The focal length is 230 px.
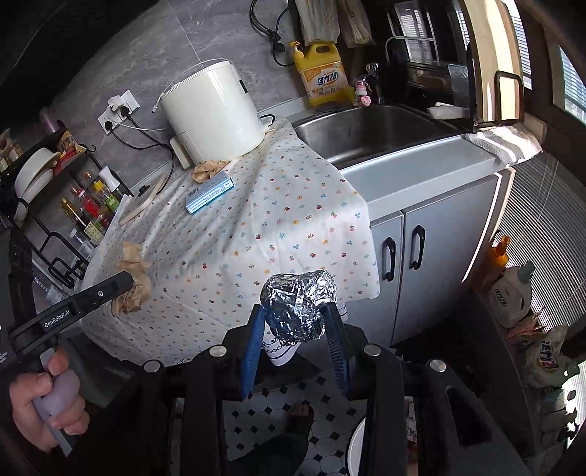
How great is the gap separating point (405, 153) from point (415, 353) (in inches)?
35.76

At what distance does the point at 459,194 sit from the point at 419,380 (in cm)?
37.1

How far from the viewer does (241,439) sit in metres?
0.84

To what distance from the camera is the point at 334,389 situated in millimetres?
905

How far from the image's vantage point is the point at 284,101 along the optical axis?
64.0cm

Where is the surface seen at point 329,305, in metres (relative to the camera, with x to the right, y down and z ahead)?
(0.019, 0.030, 0.118)

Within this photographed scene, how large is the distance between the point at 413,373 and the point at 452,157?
1.178 feet

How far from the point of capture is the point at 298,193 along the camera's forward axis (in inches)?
12.60

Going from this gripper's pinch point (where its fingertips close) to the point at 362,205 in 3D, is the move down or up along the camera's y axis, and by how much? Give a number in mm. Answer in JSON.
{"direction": "up", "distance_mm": 95}

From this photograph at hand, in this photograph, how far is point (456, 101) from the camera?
294mm

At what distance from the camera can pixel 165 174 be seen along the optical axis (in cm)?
69.3

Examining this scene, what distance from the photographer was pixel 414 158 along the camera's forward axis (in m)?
0.30

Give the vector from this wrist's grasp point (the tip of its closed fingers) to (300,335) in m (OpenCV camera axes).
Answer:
(0.004, 0.015, 0.002)

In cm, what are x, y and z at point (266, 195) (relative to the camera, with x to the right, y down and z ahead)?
(-4.2, -8.7, 34.4)

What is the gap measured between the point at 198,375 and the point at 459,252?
22.38 inches

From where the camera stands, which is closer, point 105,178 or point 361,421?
point 361,421

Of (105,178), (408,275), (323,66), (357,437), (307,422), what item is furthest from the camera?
(307,422)

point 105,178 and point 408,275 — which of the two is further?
point 105,178

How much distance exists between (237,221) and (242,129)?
0.957 ft

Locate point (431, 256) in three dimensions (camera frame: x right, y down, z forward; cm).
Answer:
(29.6, 1.2, 41.6)

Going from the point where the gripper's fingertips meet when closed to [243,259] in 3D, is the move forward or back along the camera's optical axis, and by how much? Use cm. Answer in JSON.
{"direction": "forward", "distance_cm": 16.5}

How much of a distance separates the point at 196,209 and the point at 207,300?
0.19 m

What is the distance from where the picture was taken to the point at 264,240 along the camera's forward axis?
0.951 ft

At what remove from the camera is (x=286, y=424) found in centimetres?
85.1

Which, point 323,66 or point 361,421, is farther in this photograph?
point 323,66

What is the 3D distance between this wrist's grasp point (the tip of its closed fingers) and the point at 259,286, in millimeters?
198

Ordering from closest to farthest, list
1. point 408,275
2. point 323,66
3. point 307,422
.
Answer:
point 408,275 < point 323,66 < point 307,422
